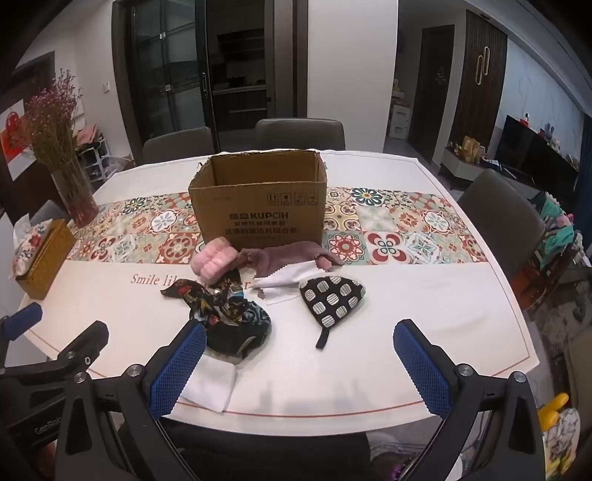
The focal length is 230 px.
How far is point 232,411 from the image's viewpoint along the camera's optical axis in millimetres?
251

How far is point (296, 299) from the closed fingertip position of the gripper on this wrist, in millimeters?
257

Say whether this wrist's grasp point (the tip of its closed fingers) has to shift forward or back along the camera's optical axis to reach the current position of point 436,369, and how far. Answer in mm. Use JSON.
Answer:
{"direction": "back", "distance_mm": 63}

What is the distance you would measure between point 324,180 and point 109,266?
541mm

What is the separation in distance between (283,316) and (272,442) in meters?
0.200

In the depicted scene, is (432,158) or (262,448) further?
(432,158)

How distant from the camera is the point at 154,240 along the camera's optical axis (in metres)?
0.485

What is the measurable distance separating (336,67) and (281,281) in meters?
1.525

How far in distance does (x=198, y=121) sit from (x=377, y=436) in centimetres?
212.1

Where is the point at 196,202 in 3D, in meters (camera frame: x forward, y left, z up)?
(0.359, 0.178, 0.091)

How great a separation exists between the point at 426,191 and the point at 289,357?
0.648 m

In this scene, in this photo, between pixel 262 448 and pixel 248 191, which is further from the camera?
pixel 248 191

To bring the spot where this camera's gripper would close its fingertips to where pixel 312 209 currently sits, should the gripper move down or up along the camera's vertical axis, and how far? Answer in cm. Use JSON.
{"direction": "up", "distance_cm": 11.3}

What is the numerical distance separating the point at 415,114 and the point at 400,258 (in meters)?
3.645

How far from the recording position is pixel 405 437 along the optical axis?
0.715 ft

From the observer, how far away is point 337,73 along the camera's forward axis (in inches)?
45.81

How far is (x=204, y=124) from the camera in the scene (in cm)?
155.8

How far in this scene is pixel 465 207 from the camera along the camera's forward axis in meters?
0.667

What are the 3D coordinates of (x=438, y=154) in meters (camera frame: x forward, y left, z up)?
(2.353, -1.807, 1.311)

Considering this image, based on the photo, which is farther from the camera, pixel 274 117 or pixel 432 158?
pixel 432 158

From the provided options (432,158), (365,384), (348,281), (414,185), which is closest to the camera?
(365,384)

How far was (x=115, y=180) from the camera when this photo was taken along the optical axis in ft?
2.562

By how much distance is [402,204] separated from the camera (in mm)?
584

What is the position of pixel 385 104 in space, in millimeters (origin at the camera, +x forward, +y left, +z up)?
(1301, -619, 1083)

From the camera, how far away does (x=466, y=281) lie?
0.398 meters

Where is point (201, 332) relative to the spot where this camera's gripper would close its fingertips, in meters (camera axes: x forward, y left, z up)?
(-0.029, 0.049, -0.001)

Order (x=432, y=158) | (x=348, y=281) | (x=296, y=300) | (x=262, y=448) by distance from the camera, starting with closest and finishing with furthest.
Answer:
(x=262, y=448) < (x=348, y=281) < (x=296, y=300) < (x=432, y=158)
